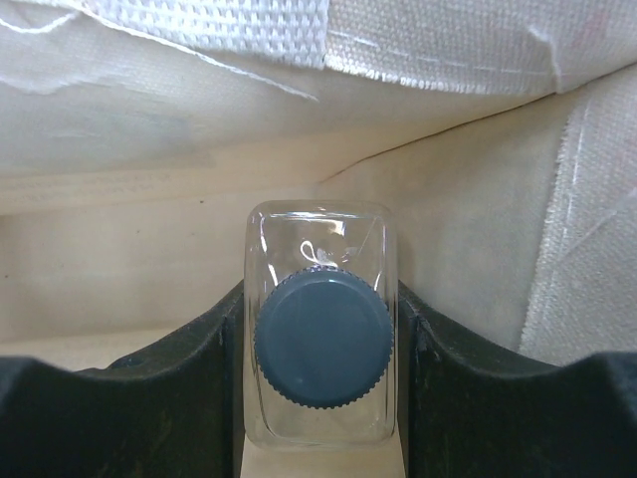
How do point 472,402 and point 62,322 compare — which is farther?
point 62,322

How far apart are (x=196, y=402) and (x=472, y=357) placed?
56 mm

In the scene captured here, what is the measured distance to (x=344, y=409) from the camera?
0.379ft

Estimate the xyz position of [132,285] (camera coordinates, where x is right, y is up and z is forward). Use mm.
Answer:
(-156, -33, 315)

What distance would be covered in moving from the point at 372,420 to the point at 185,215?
0.257 m

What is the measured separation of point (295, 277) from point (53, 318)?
0.958ft

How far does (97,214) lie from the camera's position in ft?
1.004

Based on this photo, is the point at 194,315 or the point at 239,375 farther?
the point at 194,315

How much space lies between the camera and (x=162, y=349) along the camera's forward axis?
0.084 meters

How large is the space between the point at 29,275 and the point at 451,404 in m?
0.332

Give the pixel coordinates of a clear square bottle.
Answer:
[318,239]

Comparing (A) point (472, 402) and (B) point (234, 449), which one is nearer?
(A) point (472, 402)

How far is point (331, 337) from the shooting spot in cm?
9.4

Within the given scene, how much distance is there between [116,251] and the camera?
0.311m

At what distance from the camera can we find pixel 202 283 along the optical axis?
330mm

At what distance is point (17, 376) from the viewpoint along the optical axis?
0.038 m

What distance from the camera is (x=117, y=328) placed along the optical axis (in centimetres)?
31.3

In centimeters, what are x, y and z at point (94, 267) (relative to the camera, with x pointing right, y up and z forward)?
(-18.3, -1.8, 30.6)
